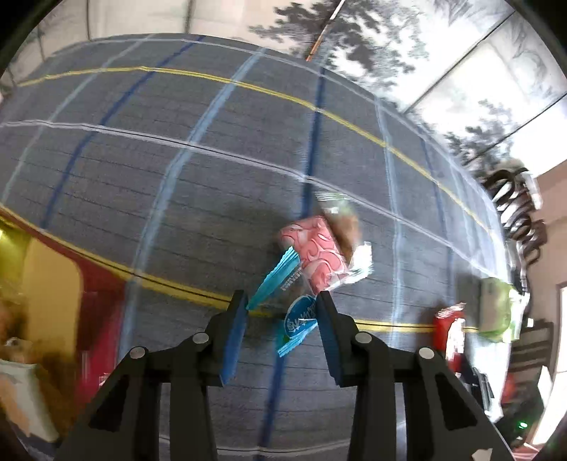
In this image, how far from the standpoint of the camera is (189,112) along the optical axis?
16.3 centimetres

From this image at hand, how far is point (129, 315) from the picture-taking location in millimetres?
106

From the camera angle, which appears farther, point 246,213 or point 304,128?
point 304,128

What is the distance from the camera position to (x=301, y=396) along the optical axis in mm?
124

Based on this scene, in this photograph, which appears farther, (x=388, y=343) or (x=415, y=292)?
(x=415, y=292)

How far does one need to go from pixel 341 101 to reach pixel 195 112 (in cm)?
19.4

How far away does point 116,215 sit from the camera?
0.12 metres

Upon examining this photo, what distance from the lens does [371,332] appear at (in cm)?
15.7

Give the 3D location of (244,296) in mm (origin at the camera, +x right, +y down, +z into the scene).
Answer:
(-20, 28, 108)

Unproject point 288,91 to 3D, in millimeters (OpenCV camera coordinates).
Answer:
(7, -178, 216)

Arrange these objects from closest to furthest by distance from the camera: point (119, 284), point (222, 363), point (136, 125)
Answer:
point (222, 363), point (119, 284), point (136, 125)

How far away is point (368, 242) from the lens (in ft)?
0.60

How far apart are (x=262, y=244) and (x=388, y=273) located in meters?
0.12

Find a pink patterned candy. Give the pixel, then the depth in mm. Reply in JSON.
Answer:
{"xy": [319, 255], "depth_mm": 133}

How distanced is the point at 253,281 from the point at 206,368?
81mm

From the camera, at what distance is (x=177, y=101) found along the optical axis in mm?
163

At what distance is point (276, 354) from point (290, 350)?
0.01 meters

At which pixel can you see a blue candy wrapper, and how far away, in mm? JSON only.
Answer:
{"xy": [294, 316], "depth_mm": 118}

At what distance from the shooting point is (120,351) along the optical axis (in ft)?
0.32
